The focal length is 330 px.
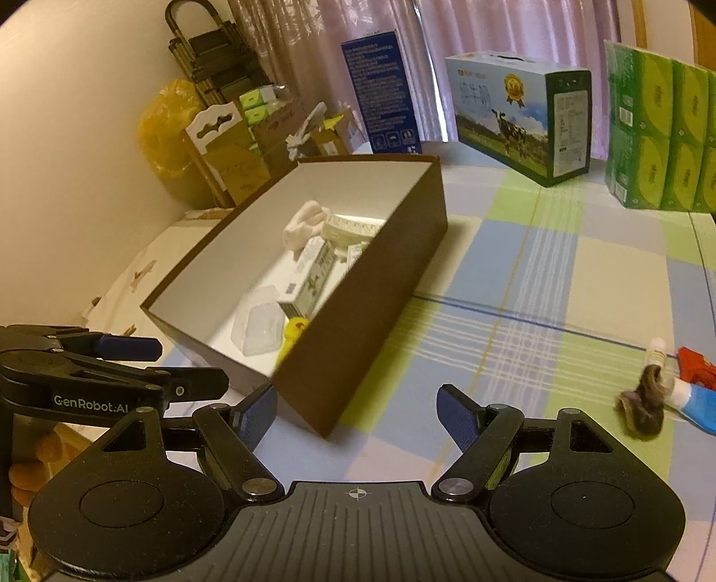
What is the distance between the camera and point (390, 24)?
105.0cm

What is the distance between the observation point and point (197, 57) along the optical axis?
1.207 m

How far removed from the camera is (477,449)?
0.068 meters

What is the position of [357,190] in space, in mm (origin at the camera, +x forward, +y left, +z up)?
(476, -1, 176)

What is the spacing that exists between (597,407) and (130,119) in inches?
71.28

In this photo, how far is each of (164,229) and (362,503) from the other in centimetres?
175.3

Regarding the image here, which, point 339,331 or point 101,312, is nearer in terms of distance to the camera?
point 339,331

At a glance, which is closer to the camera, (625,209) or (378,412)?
(378,412)

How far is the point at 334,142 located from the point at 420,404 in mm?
1002

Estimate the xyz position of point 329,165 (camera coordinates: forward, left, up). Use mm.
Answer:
(467, 40, 212)

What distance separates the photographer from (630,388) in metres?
0.230

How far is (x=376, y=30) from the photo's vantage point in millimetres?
1096

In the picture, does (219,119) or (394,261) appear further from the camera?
(219,119)

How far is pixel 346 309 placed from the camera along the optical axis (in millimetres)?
273

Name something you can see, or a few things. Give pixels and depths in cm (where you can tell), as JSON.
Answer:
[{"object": "small white bottle", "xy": [654, 350]}, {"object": "blue-and-white tube", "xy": [698, 400]}, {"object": "brown hair tie", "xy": [641, 405]}, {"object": "checked tablecloth", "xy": [514, 277], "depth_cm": 35.9}]

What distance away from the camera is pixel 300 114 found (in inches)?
47.51

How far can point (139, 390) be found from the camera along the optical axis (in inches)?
4.83

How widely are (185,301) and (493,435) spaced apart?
1.314 feet
